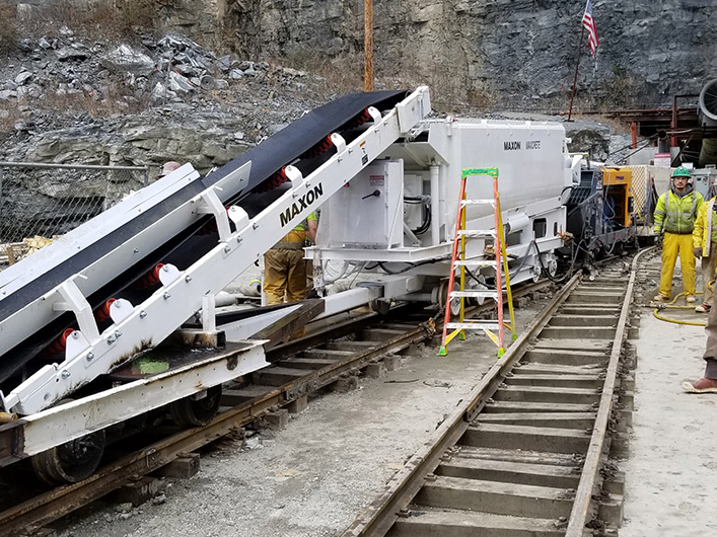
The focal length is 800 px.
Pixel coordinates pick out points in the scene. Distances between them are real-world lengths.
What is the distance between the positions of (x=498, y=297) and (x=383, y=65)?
33.7 m

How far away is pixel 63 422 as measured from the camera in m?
4.19

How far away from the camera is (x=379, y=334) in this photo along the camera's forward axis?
9342mm

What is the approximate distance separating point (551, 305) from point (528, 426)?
5402 millimetres

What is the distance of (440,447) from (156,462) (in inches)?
73.2

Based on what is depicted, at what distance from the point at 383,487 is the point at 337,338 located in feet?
14.2

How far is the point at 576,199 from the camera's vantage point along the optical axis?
15936 mm

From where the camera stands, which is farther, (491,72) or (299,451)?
(491,72)

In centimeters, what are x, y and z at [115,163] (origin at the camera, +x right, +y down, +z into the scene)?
(-570, -246, 1865)

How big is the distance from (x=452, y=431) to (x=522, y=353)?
3.03 m

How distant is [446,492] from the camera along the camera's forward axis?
15.5ft

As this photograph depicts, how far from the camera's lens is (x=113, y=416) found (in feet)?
14.9

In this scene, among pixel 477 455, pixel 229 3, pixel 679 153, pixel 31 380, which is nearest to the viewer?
pixel 31 380

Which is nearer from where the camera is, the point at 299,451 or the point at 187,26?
the point at 299,451

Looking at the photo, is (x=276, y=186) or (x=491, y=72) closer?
(x=276, y=186)

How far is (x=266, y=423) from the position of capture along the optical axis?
20.5ft

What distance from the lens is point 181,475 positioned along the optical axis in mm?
5149

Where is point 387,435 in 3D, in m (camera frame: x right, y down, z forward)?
(0.23, 1.28, 6.15)

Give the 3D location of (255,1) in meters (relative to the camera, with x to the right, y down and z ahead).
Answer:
(-5.08, -13.11, 39.20)

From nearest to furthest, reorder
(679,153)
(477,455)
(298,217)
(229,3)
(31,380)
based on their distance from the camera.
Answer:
(31,380), (477,455), (298,217), (679,153), (229,3)

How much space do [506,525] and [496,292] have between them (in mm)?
4587

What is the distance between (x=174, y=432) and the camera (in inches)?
222

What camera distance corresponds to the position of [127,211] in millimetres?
5470
